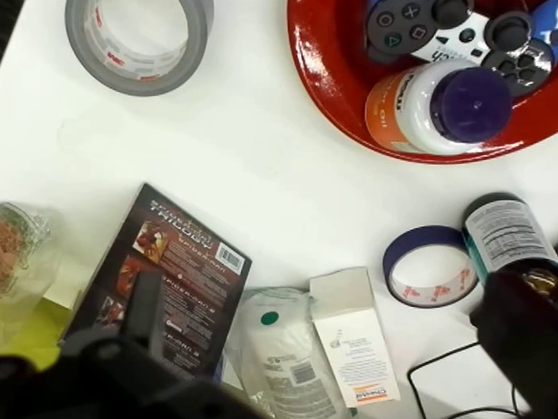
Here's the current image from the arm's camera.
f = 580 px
[request] Need the Chestal box's length. Give it in centimetres.
[reply] 14.7 cm.
[request] What gripper opening do I need for the Chestal box (centimetres)?
[reply] 6.1 cm.
[request] Say which is nearer to the lens: the purple tape roll or the blue-and-white game controller.
[reply] The blue-and-white game controller.
[request] What is the true 3D distance from the blue-and-white game controller @ (457,38) to the dark labelled bottle @ (508,239) (centimetres)?
[reply] 17.0 cm.
[request] need distance the Chestal box @ (352,344) to the Spider-Man trilogy DVD case @ (176,267)
Give it in centimetres.
[reply] 18.9 cm.
